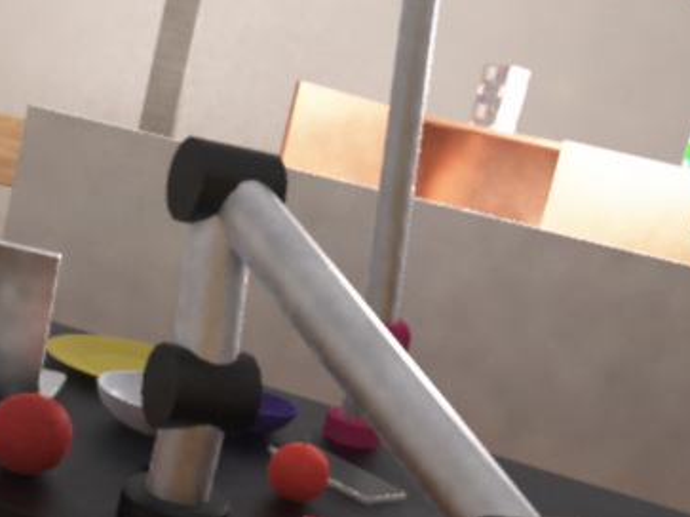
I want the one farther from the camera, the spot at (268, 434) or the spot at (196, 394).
the spot at (268, 434)

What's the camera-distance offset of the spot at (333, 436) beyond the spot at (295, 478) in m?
0.29 m

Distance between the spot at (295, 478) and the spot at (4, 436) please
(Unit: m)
0.30 m

